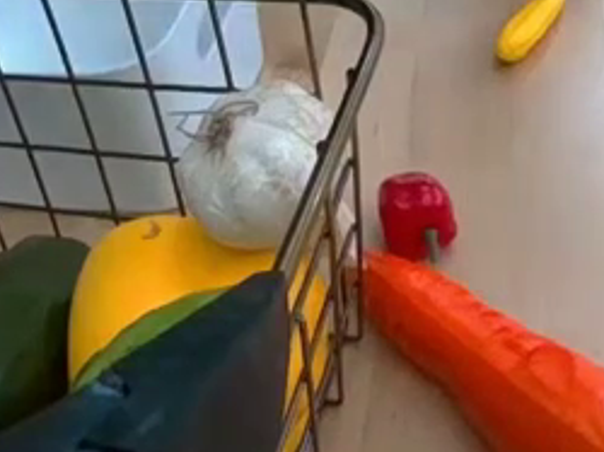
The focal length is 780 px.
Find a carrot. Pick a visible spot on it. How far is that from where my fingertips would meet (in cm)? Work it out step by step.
Where the fingertips would meet: at (460, 318), depth ≈ 10.9 cm
Carrot: at (518, 390), depth ≈ 23.2 cm
Ahead = object depth - fingertip depth = 23.2 - 10.9 = 12.3 cm
Right of the fingertips ≈ 2.9 cm
Down from the fingertips ≈ 4.3 cm
Total distance = √(ahead² + right² + down²) = √(12.3² + 2.9² + 4.3²) = 13.3 cm
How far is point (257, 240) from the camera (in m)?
0.215
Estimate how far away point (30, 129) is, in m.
0.291
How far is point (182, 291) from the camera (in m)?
0.217
